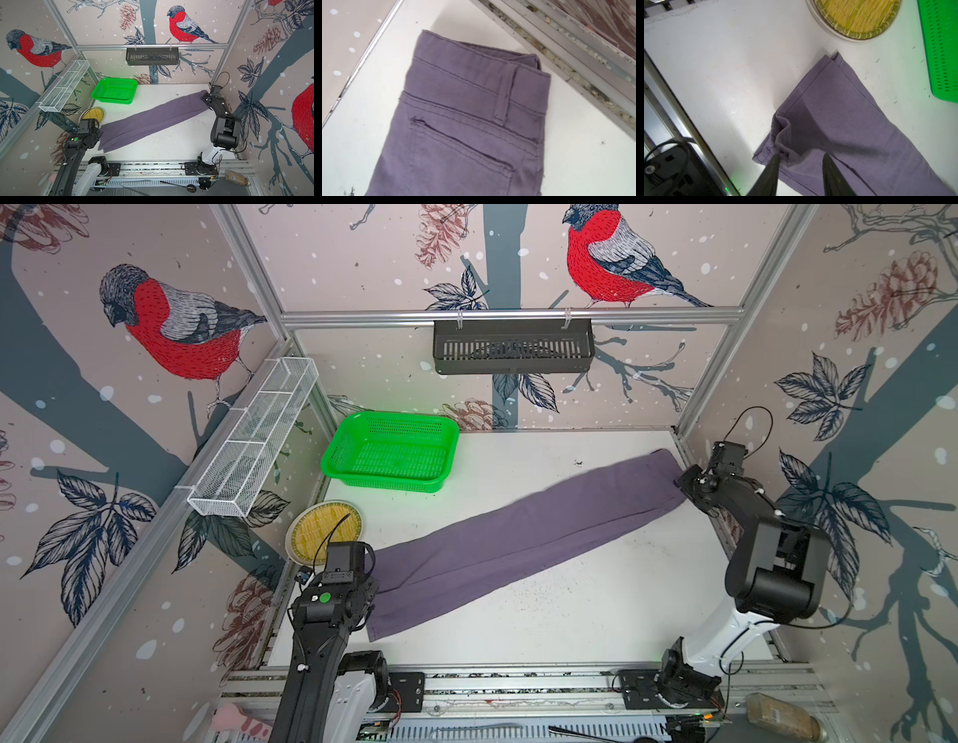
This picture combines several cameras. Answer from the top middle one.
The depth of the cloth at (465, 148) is 17.9 centimeters.
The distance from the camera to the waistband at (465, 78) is 18.4 centimeters.
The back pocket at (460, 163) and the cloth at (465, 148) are 1.7 centimeters apart.
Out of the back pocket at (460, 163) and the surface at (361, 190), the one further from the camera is the surface at (361, 190).
